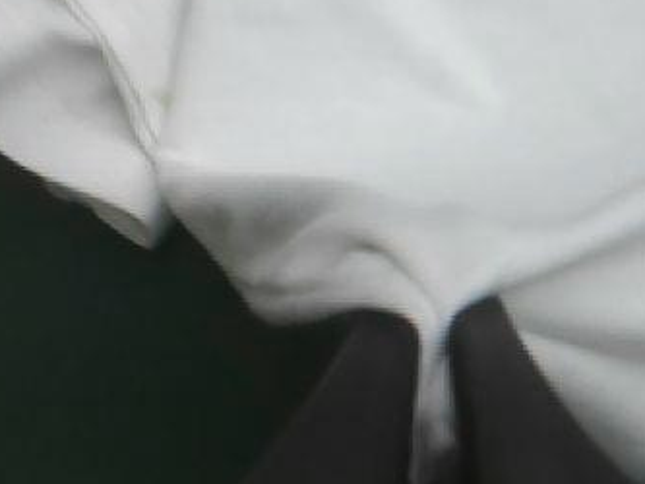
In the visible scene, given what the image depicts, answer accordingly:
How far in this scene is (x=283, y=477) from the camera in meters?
0.08

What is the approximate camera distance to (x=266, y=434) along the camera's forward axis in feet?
0.90

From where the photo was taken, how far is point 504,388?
0.09 meters

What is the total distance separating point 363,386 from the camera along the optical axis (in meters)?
0.10

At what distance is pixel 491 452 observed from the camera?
0.274ft

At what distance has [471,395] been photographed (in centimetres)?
9.3
